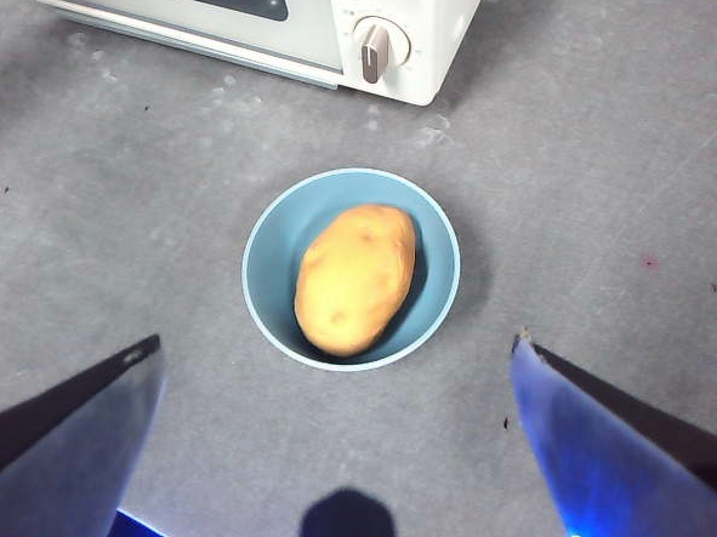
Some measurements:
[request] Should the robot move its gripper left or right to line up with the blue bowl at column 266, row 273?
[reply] left
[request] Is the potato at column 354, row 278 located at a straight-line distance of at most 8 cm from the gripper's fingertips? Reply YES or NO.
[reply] NO
